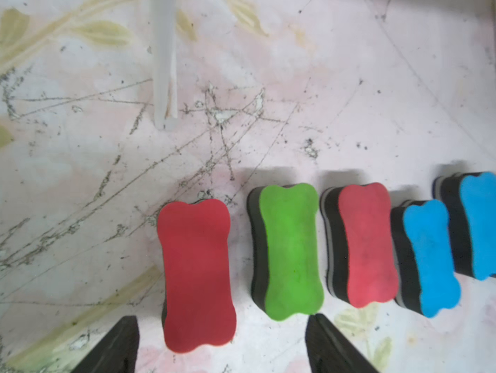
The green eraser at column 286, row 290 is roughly four centimetres across.
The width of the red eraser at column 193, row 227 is three centimetres.
